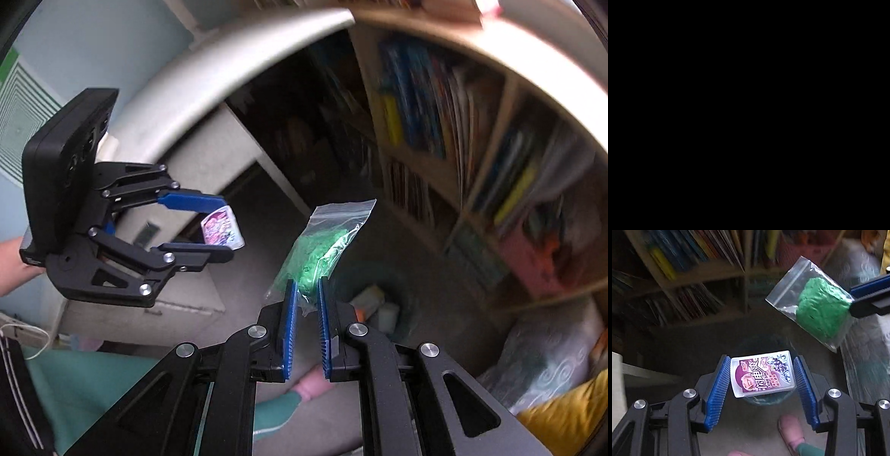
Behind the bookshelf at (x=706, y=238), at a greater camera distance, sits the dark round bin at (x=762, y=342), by 18.2 cm.
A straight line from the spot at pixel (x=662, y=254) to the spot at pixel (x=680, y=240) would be 6.8 cm long.
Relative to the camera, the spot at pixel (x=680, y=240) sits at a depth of 39.7 cm.
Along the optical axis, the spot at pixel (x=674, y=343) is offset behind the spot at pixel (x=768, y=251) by 37.9 cm.
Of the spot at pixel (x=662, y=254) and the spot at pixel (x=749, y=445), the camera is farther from the spot at pixel (x=749, y=445).
